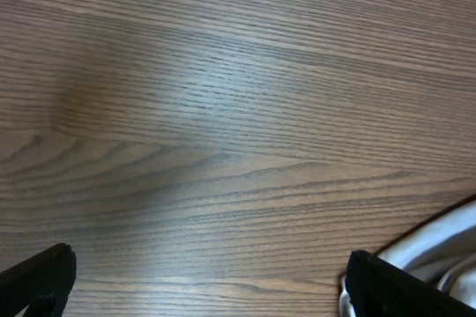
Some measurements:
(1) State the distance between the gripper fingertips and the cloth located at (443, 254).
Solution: roughly 34.2 centimeters
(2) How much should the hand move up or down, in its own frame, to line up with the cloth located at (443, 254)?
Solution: 15.8 centimeters down
